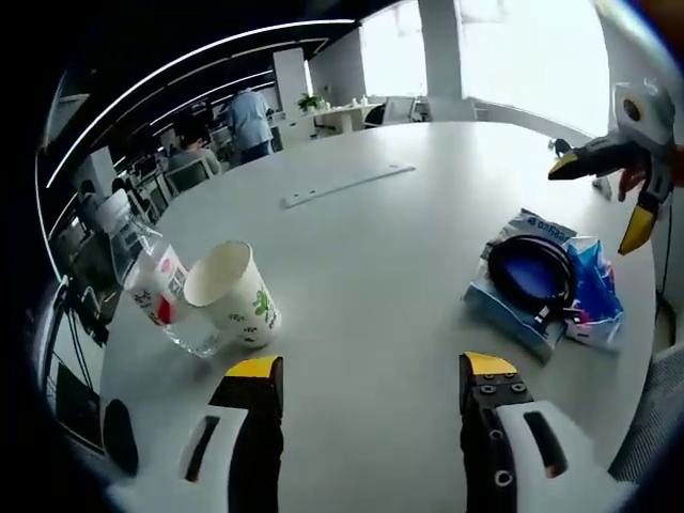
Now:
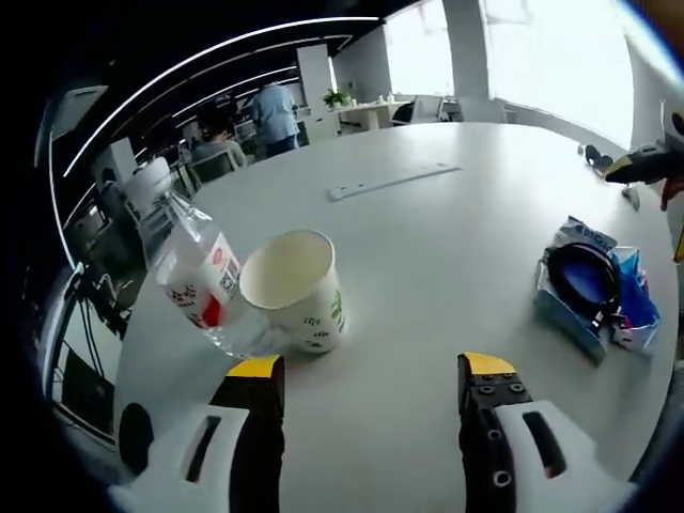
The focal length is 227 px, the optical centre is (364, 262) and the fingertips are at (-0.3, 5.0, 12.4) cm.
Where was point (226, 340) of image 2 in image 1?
[183, 338]
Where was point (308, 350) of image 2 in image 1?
[245, 345]
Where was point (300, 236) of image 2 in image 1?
[230, 246]
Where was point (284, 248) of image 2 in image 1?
[217, 257]
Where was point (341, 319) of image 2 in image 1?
[269, 316]
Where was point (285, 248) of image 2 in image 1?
[218, 256]
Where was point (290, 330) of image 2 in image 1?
[226, 327]
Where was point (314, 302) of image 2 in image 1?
[235, 301]
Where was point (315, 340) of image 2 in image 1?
[246, 335]
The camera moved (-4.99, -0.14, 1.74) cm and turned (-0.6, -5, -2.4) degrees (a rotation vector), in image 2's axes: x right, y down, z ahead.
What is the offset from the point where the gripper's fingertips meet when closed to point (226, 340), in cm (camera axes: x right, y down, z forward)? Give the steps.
Same point in image 1: (183, 338)
Lens distortion: too large to triangulate
Estimated depth ~ 14.1 cm
Right of the camera ~ -10.5 cm
Down from the camera ~ 5.9 cm
From the fingertips = (right, down, depth) - fingertips = (-10.5, 5.9, 14.1) - (-0.3, 5.0, 12.4) = (-10.2, 0.9, 1.7) cm
Is that point where the fingertips would close? no
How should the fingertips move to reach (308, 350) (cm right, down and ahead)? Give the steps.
Same point in image 1: (245, 345)
Lens distortion: too large to triangulate
Estimated depth ~ 17.1 cm
Right of the camera ~ -4.6 cm
Down from the camera ~ 7.1 cm
From the fingertips = (right, down, depth) - fingertips = (-4.6, 7.1, 17.1) - (-0.3, 5.0, 12.4) = (-4.3, 2.1, 4.7) cm
Is that point where the fingertips would close? no
